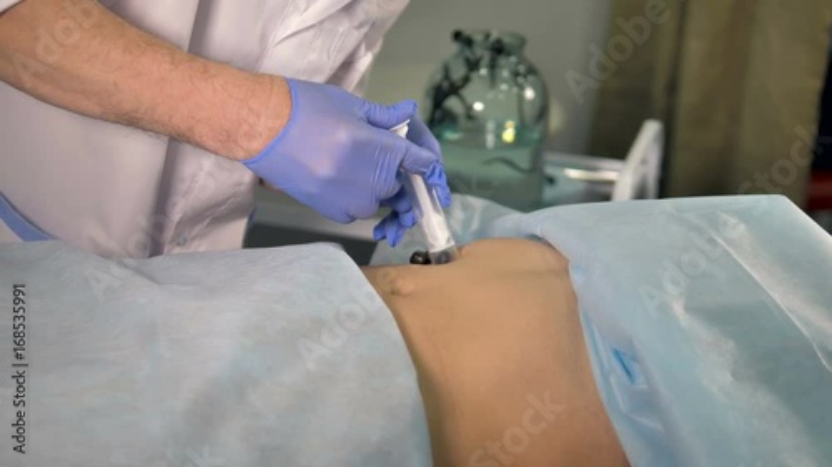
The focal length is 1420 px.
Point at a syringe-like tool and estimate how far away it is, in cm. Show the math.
Pixel: (430, 213)
Opposite edges: (396, 127), (446, 261)
Size in the image = √((446 - 396)² + (261 - 127)²) = 143 px
True size ≈ 12.1 cm
Depth = focal length · true size / size in the image = 1420 · 12.1 / 143 = 120.2 cm
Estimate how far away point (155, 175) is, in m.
1.273
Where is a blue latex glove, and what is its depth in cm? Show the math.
Pixel: (350, 157)
Opposite edges: (277, 137), (446, 181)
Size in the image = √((446 - 277)² + (181 - 137)²) = 175 px
True size ≈ 14.3 cm
Depth = focal length · true size / size in the image = 1420 · 14.3 / 175 = 116.0 cm
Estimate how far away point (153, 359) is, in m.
0.967
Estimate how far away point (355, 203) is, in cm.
118.7
